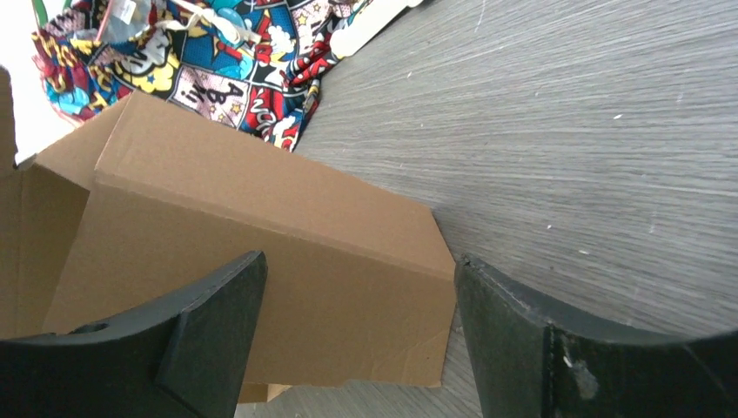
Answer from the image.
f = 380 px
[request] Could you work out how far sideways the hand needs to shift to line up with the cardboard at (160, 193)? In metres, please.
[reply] 0.067 m left
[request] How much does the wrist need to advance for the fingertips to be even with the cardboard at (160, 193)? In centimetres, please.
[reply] about 0.7 cm
